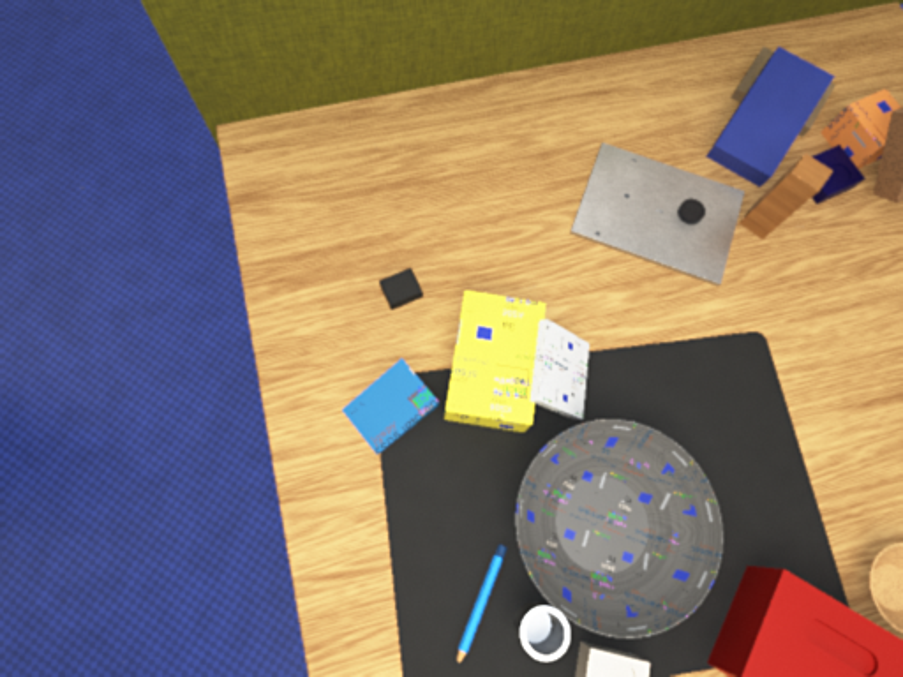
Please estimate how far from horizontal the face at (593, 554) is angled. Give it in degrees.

0

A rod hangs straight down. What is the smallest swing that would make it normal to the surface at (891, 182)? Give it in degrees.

90

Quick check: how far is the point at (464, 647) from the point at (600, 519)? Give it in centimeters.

19.3

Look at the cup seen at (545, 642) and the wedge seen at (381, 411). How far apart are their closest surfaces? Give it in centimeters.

21.5

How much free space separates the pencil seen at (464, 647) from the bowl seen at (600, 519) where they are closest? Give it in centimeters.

3.5

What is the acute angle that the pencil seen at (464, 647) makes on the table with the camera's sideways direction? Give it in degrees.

67

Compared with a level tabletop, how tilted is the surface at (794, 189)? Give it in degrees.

90

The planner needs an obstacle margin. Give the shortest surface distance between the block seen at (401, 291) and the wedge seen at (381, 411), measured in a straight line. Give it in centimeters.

6.5

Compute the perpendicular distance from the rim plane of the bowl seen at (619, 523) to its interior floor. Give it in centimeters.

6.1

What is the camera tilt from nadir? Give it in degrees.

18

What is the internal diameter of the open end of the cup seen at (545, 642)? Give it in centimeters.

3.7

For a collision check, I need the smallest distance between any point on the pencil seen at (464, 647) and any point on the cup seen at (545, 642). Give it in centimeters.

3.2

